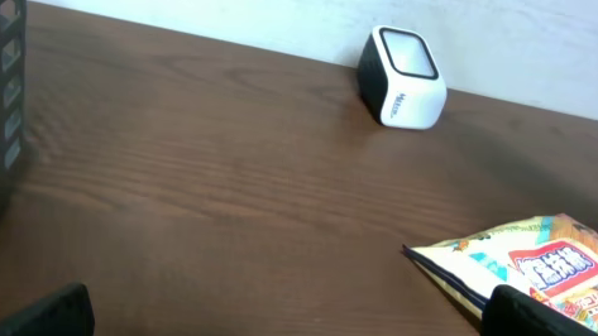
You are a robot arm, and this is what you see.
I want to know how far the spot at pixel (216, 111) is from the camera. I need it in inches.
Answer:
Depth: 17.1 in.
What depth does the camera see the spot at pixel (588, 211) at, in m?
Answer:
Close to 0.506 m.
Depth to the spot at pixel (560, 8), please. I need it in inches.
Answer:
About 24.5 in from the camera.
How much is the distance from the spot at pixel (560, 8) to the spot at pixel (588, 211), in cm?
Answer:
Looks like 31.8 cm.
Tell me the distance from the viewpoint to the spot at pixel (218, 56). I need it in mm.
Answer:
Approximately 536 mm.
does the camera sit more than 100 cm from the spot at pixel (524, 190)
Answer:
no
